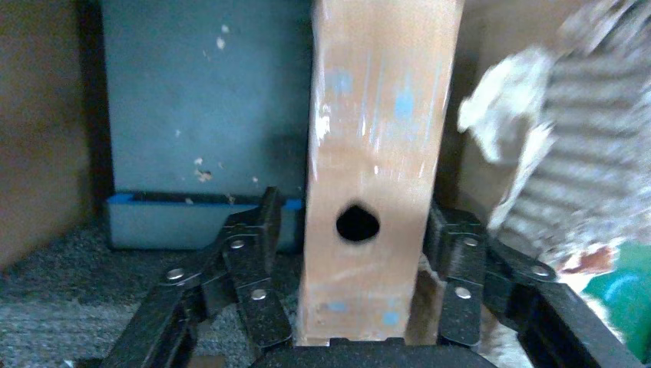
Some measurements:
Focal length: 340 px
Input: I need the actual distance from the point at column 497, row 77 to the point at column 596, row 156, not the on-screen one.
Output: 4 cm
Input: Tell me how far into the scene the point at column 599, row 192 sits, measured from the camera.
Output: 11 cm
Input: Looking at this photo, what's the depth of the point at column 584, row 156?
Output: 11 cm
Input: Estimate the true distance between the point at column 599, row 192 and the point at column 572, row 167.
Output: 1 cm
